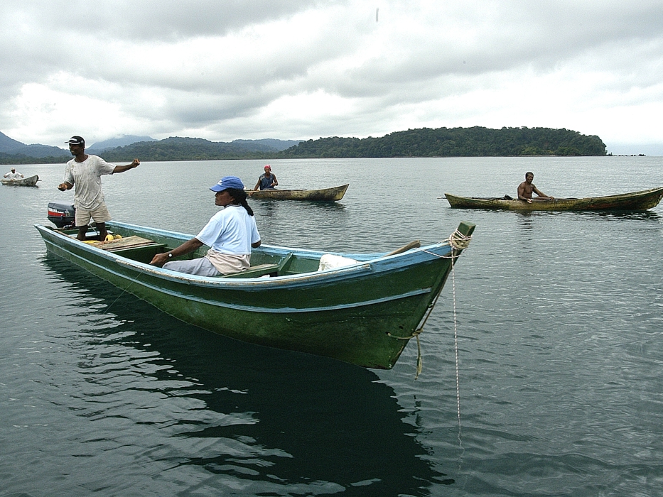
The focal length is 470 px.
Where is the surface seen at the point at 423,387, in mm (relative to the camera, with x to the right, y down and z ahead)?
(1252, 1897, 6395)

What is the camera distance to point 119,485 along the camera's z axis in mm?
4613

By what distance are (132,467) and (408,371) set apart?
149 inches

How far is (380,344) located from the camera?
6084 mm

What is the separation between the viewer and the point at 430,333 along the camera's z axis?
26.7ft

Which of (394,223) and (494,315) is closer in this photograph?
(494,315)

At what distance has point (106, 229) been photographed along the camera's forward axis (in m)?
12.9

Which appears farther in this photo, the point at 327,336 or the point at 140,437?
the point at 327,336

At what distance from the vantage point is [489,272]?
1184cm

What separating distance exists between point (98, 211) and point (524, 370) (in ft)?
31.4

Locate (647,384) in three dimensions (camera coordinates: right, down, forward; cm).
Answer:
(423, 182, 629)

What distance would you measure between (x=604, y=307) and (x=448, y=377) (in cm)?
451

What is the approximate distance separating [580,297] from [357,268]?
21.6 ft

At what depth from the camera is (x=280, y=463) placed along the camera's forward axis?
4939 millimetres

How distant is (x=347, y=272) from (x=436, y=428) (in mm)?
2096

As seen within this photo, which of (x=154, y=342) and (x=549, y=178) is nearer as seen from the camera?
(x=154, y=342)

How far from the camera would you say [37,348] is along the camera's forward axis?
7903 mm

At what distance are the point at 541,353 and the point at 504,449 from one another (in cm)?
266

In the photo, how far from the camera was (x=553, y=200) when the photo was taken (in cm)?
2171

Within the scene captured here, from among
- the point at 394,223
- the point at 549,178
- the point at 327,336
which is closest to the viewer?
the point at 327,336

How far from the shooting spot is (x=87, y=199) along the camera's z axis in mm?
10488

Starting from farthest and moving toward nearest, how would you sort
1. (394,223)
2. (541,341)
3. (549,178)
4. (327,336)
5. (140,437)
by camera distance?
(549,178)
(394,223)
(541,341)
(327,336)
(140,437)

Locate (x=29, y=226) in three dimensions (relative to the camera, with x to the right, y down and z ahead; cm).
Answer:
(-1421, -102, 2198)
